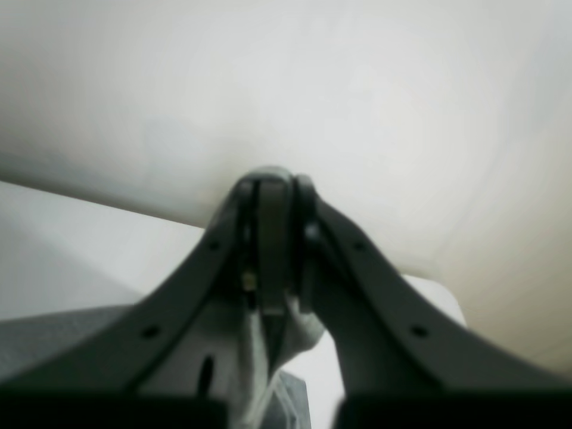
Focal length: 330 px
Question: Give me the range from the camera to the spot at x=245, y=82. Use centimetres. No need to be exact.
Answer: Roughly 50 cm.

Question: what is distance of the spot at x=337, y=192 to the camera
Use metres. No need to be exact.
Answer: 0.62 m from the camera.

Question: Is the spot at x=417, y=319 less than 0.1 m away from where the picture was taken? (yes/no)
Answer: Yes.

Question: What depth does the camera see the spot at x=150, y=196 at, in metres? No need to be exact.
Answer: Approximately 0.64 m.

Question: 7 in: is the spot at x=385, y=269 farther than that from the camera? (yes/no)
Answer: No.

